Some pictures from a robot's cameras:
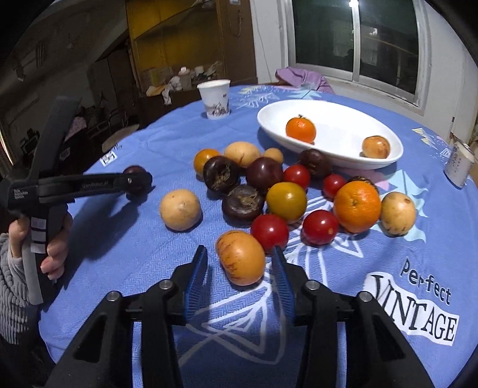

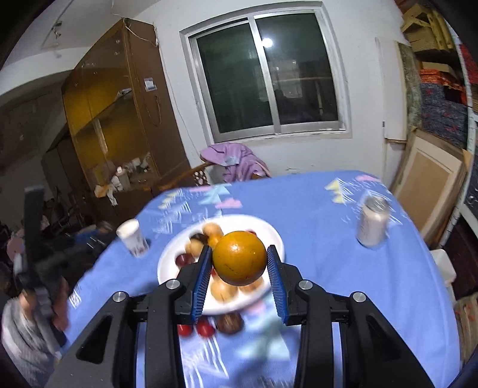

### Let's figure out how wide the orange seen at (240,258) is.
3.5 cm

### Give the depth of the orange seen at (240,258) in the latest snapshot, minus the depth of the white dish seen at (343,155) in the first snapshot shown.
-6.7 cm

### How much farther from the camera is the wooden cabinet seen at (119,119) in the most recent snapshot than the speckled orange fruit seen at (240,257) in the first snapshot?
127.6 cm

